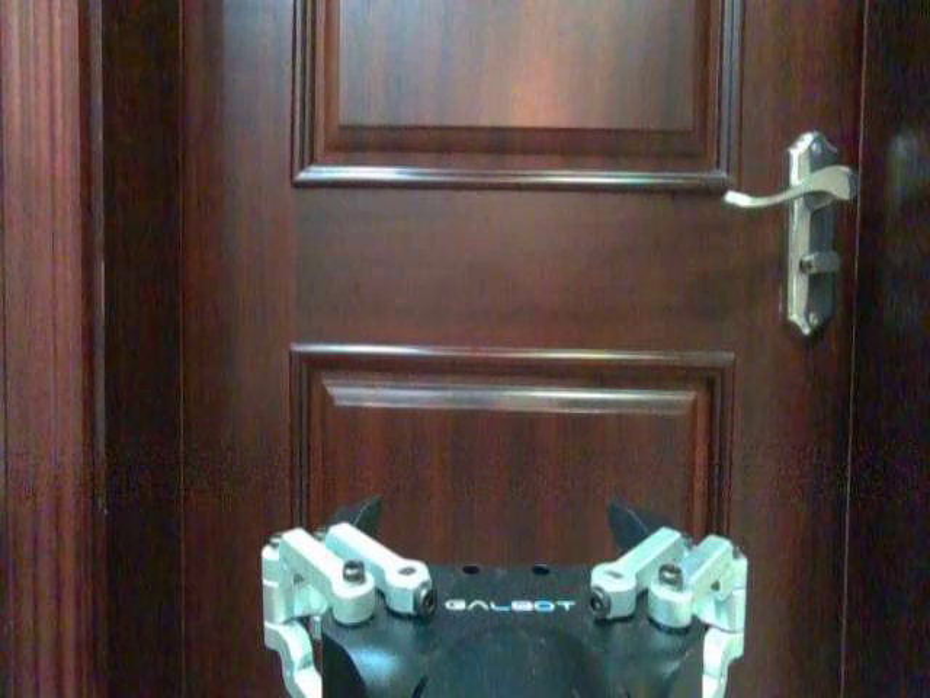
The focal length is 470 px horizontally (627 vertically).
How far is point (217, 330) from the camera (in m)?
0.48
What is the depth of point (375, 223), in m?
0.48
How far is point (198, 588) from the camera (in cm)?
48.7
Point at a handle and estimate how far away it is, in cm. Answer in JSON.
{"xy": [831, 182], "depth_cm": 42.3}
